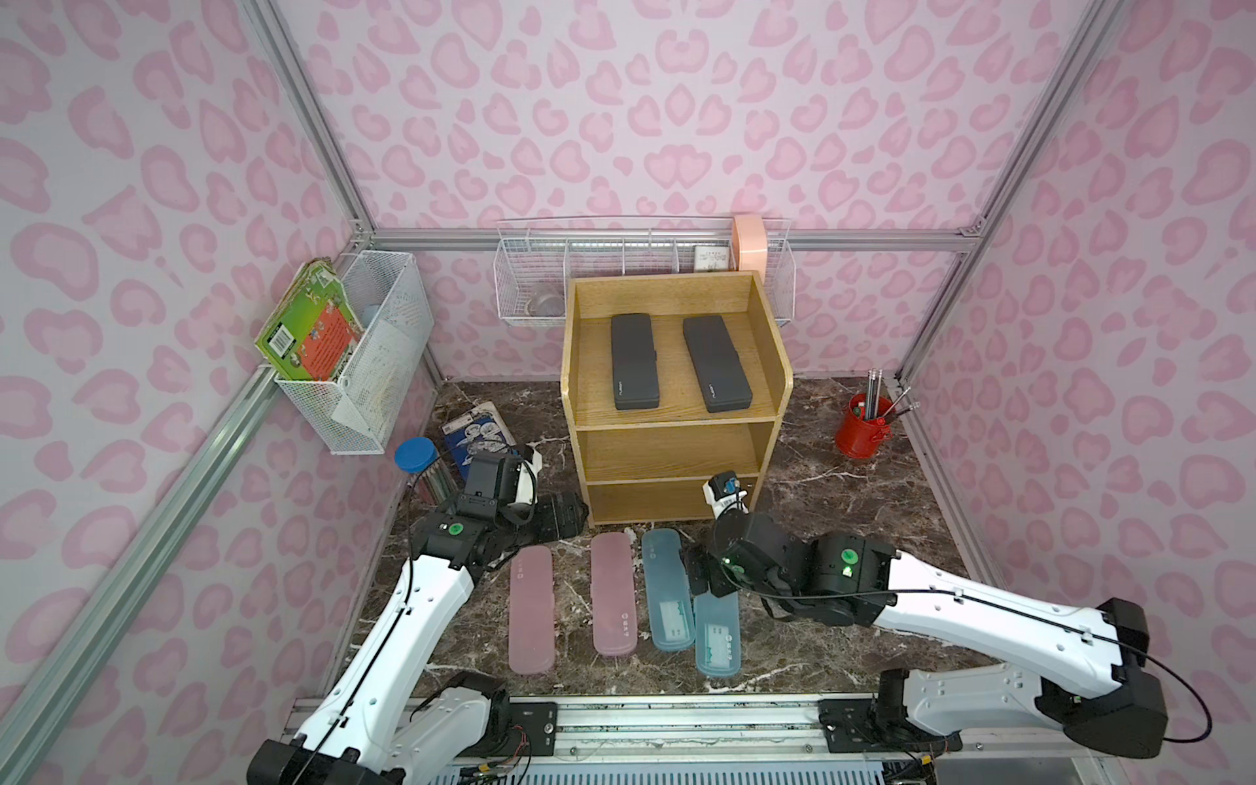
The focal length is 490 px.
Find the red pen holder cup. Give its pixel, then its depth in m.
(863, 427), 1.027 m
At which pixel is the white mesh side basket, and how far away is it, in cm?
(356, 411), 73.6 cm
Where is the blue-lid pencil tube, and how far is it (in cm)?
(431, 482), 87.5 cm
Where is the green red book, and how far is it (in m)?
(311, 330), 0.733 m
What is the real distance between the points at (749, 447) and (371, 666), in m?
0.65
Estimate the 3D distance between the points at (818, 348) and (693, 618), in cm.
72.5
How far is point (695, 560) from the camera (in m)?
0.62
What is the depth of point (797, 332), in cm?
117.4
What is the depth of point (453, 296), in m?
1.10
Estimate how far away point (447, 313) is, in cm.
113.4
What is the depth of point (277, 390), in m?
0.70
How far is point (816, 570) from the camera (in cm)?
48.7
